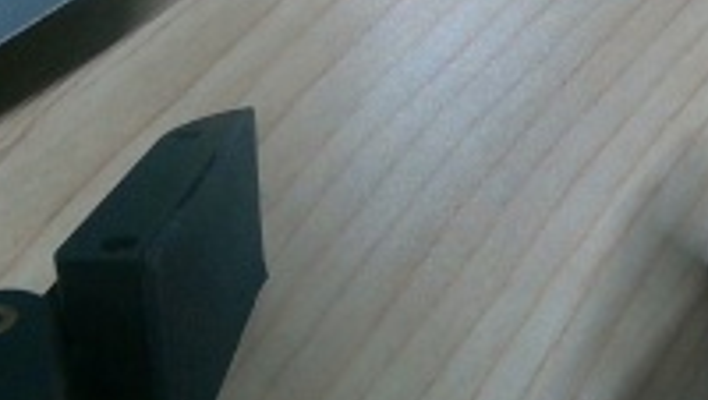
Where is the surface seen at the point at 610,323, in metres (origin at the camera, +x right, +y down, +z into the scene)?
(0.034, 0.016, 0.100)

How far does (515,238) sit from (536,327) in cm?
1.3

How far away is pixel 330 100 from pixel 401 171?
1.6cm

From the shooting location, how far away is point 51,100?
120mm

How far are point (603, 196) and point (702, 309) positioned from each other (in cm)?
2.0

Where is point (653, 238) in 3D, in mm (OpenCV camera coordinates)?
(42, 5, 105)

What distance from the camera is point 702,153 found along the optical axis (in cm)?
11.0

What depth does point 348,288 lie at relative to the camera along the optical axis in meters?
0.10

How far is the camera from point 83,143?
0.383 ft

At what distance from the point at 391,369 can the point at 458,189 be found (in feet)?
0.09

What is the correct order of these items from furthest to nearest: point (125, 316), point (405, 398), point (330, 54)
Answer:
point (330, 54) → point (405, 398) → point (125, 316)

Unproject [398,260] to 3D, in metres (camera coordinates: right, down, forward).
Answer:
(0.006, 0.008, 0.106)

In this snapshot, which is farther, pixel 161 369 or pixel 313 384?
pixel 313 384

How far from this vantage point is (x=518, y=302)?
0.336 feet

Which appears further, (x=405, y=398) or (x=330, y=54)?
(x=330, y=54)

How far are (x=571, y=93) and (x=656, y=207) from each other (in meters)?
0.02

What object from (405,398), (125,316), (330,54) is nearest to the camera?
(125,316)

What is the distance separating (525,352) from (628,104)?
0.137 ft

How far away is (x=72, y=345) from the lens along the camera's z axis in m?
0.07

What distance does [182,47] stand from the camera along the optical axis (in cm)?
12.3

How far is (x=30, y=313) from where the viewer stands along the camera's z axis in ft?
0.22

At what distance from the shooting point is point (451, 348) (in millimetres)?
101

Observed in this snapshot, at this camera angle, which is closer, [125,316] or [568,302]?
[125,316]
